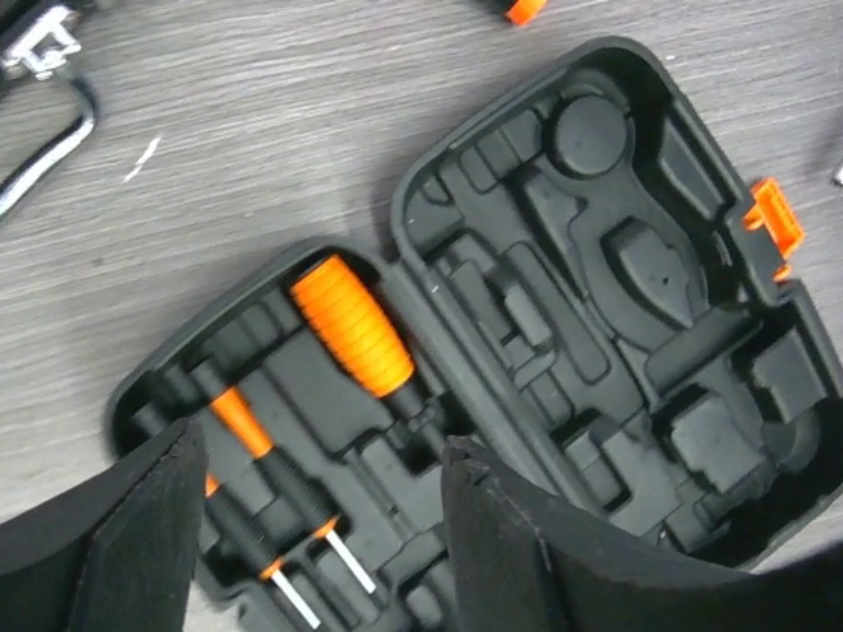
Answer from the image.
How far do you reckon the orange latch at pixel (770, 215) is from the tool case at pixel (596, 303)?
~4.1 inches
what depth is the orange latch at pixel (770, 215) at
~12.8 inches
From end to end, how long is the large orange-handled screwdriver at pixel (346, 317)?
~3.1 inches
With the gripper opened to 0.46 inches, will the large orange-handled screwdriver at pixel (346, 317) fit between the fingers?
no
